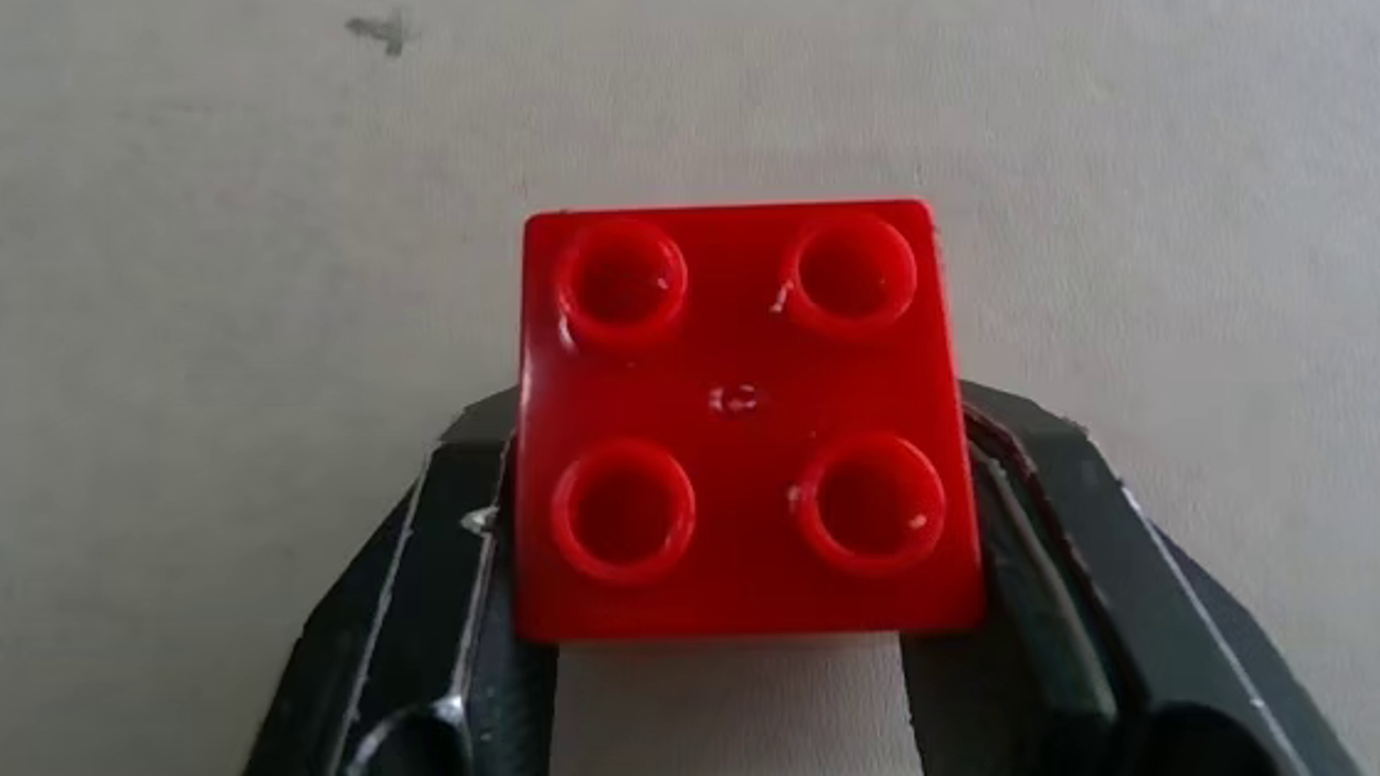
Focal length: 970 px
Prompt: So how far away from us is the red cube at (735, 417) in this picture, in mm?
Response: Roughly 70mm

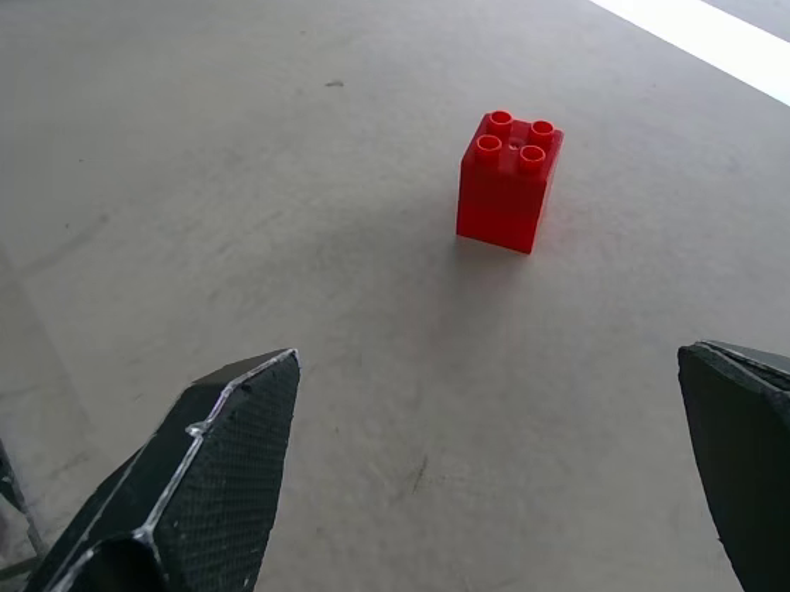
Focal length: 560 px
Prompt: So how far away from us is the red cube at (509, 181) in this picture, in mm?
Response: Roughly 188mm

